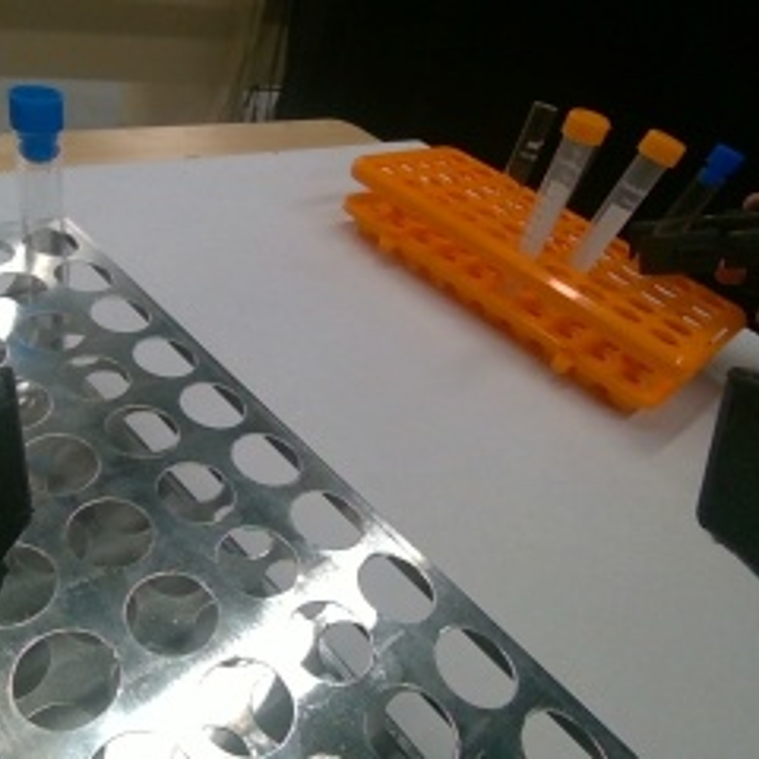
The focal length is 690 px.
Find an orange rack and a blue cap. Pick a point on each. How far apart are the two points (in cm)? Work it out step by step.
Orange rack: at (624, 327), depth ≈ 36.2 cm
Blue cap: at (36, 109), depth ≈ 20.0 cm
Difference across the image ≈ 25.6 cm
Depth difference = 36.2 − 20.0 = 16.2 cm
Distance = √(difference across the image² + depth difference²) = √(25.6² + 16.2²) = 30.3 cm
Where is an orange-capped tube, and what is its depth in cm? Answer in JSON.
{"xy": [662, 150], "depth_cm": 35.5}
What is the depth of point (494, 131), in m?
1.271
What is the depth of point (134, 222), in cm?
41.5
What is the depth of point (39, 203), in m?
0.222
